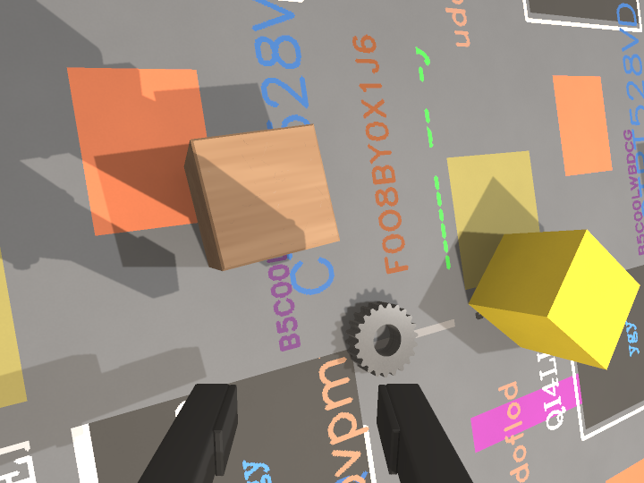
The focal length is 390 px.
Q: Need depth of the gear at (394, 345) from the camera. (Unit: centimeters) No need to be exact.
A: 18
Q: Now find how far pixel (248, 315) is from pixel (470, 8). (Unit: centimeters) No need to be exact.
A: 20
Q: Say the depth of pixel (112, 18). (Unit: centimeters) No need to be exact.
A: 15
